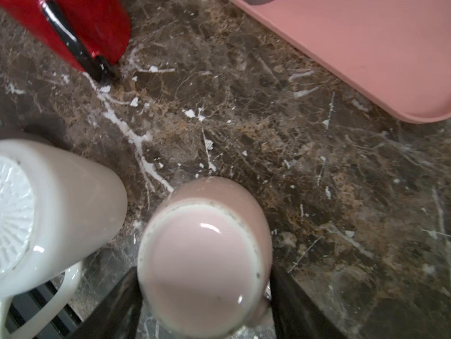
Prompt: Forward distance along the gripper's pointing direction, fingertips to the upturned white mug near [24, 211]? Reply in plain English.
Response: Along where the gripper points, the separation between its tips and the upturned white mug near [24, 211] is 2.6 centimeters.

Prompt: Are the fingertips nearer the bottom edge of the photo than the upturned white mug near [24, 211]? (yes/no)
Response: Yes.

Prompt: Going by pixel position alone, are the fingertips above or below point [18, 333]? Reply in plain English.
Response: In the image, the fingertips are above point [18, 333].

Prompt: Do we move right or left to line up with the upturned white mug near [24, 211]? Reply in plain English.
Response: With respect to the fingers, the upturned white mug near [24, 211] is located on the left.

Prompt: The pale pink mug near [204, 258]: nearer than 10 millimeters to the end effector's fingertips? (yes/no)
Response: no

